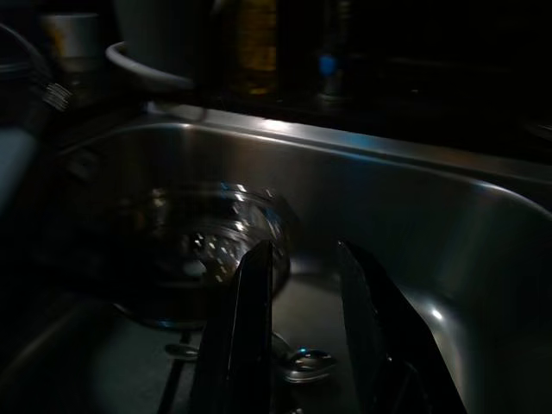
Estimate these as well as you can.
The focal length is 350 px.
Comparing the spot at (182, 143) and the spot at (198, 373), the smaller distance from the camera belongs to the spot at (198, 373).
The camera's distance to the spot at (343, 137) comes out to 354 millimetres.
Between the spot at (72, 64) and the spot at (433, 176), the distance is 546 millimetres.
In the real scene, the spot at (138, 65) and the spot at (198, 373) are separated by 432 millimetres, point to point.
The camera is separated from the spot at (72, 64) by 537 millimetres.
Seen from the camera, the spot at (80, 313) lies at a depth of 397 millimetres.
